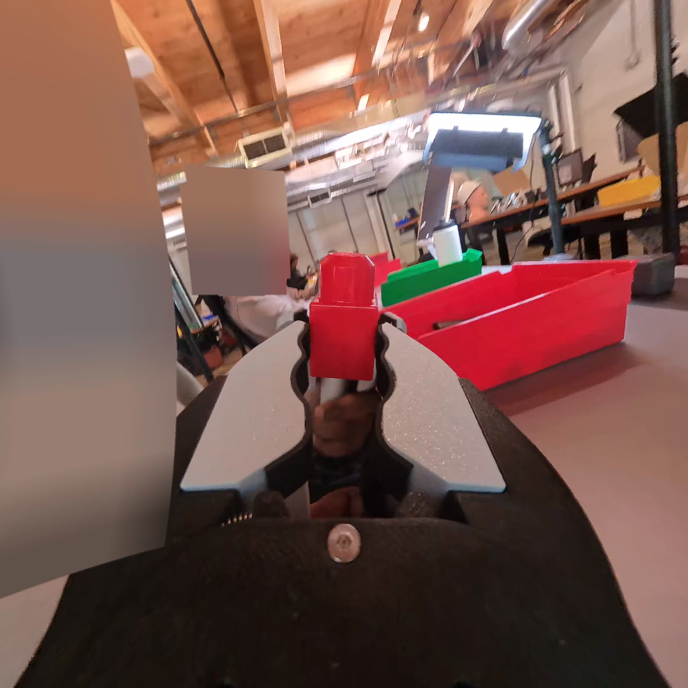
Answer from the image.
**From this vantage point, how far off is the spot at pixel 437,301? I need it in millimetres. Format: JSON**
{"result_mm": 533}

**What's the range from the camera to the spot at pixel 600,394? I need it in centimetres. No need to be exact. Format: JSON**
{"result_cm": 30}

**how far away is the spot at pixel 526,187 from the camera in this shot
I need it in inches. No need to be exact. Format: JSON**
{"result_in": 95}

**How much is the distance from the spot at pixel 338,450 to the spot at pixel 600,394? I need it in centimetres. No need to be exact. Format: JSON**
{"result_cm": 28}

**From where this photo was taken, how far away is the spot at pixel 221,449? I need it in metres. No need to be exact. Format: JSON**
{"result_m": 0.07}

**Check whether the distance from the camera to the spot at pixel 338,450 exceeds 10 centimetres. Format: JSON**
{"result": true}

